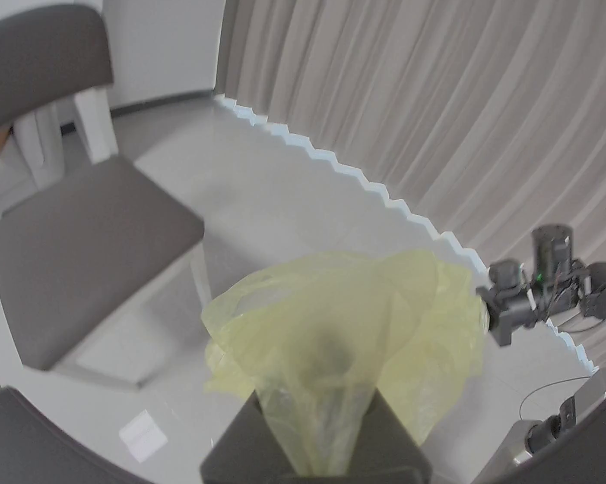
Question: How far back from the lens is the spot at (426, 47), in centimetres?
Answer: around 76.9 centimetres

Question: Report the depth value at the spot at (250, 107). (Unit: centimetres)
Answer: around 163.0 centimetres

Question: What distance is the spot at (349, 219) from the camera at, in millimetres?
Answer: around 1164 millimetres

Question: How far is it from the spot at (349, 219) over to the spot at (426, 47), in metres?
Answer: around 1.001 metres

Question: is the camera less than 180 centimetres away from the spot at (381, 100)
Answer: yep

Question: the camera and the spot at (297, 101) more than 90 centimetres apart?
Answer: yep

